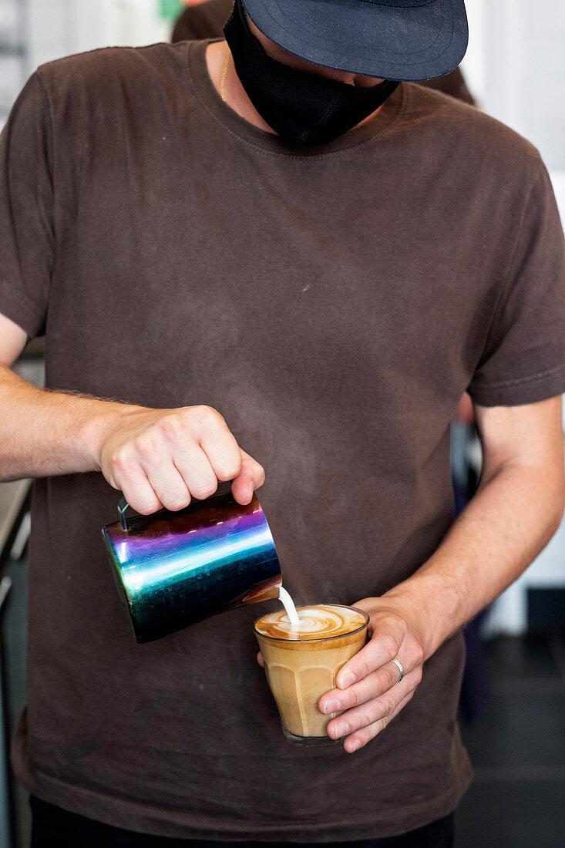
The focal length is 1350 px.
**Question:** Given 60 centimetres, is the iridescent milk pitcher near column 192, row 562 nearer the camera than that? (Y/N)
**Answer:** N

**Question:** Measure the iridescent milk pitcher near column 192, row 562 to the glass rim near column 321, row 637, straight line. Use cm.
**Answer:** Approximately 9.9 centimetres

**Question:** Looking at this photo, what's the depth of the glass rim, in cm?
**Answer:** Approximately 89.8 centimetres

**Question:** what's the gap in depth from the glass cup near column 307, row 677 to the spot at pixel column 428, row 293
Use cm.
**Answer:** Approximately 15.7 centimetres

**Question:** For this image, determine the depth of the spot at pixel column 74, row 361. Use cm.
**Answer:** Approximately 105.1 centimetres

**Question:** What's the camera's distance to the spot at pixel column 58, row 82, in cm?
**Answer:** Approximately 105.7 centimetres

